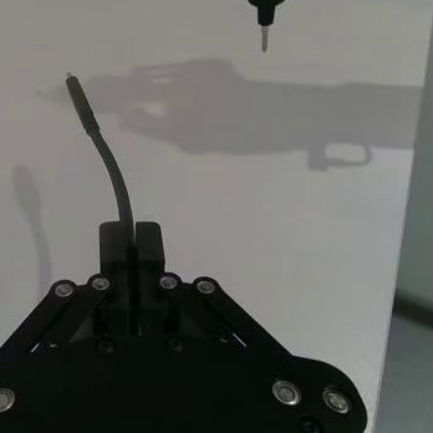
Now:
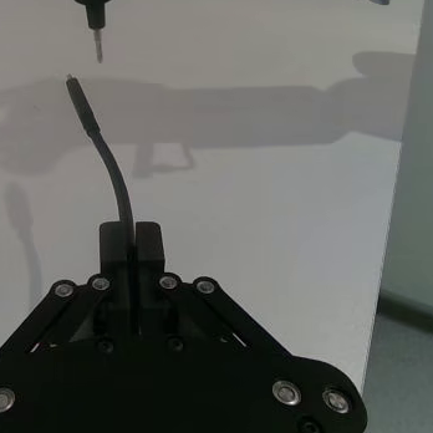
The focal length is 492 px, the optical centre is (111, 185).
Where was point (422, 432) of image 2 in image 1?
[418, 425]
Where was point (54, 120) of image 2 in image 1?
[57, 109]
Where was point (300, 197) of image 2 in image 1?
[311, 194]
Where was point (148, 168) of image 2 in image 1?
[154, 161]
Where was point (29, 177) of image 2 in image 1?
[30, 168]
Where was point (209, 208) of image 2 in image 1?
[217, 204]
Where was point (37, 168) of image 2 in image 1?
[40, 159]
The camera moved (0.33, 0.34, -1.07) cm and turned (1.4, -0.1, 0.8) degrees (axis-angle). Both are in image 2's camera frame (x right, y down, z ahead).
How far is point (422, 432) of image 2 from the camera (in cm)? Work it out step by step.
Same point in image 1: (418, 425)
Lens distortion: too large to triangulate
Depth ≈ 99.6 cm
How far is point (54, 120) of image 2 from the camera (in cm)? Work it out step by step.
Same point in image 1: (57, 109)
Lens distortion: small
Without the rotation = (57, 109) rotated by (-1.4, 0.1, -0.8) degrees = (57, 122)
Disparity in x = 57 - 54 = 3 px, too small to triangulate
Depth ≈ 36.7 cm
